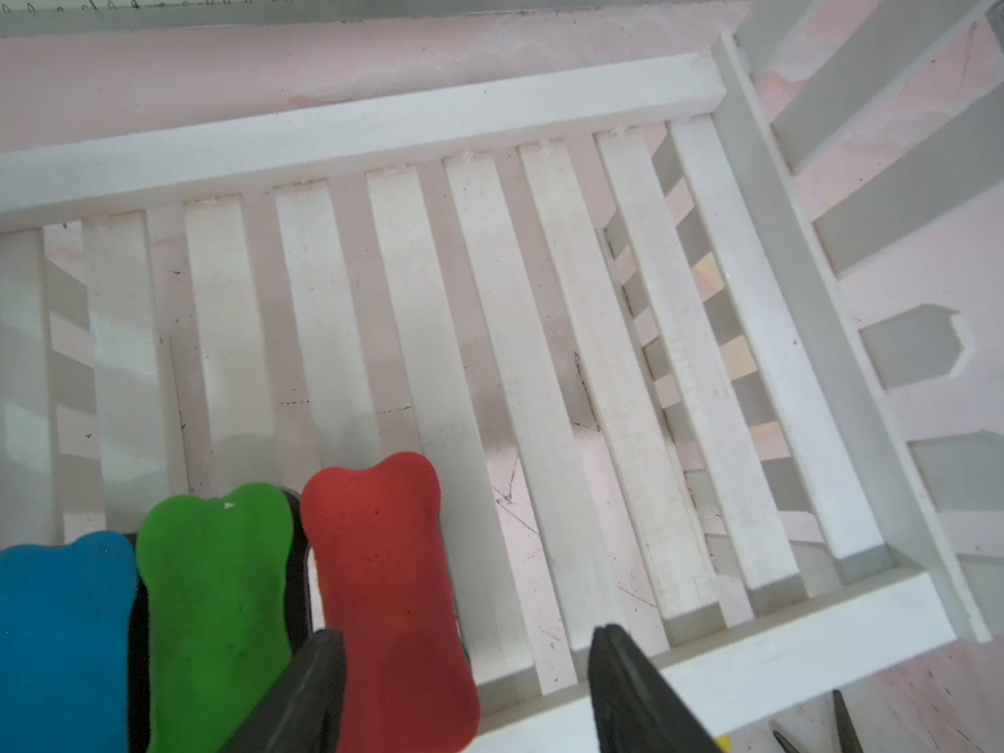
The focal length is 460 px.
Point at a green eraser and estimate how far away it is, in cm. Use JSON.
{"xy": [213, 632], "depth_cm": 11.1}
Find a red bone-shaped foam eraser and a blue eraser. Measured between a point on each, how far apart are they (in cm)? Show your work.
Red bone-shaped foam eraser: pixel (388, 610), depth ~ 11.5 cm
Blue eraser: pixel (53, 667), depth ~ 10.7 cm
Gap in the image plane ~ 7.8 cm
Depth gap = 11.5 - 10.7 = 0.8 cm
Total distance = sqrt(gap in the image plane**2 + depth gap**2) = sqrt(7.8**2 + 0.8**2) = 7.8 cm
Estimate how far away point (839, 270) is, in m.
0.155
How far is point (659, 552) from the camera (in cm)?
14.3
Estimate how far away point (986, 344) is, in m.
0.336
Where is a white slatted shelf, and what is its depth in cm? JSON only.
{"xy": [319, 126], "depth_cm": 15.7}
